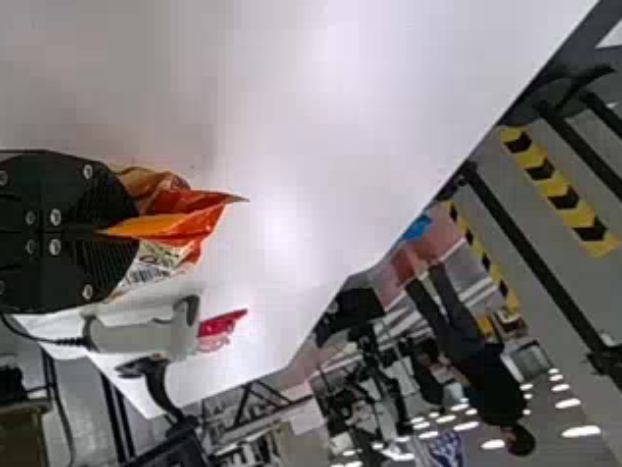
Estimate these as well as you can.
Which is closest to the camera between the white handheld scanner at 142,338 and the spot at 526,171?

white handheld scanner at 142,338

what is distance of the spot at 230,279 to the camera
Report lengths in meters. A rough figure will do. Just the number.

0.6

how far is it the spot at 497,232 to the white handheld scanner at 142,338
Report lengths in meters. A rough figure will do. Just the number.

2.4

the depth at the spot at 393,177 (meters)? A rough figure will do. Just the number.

0.6

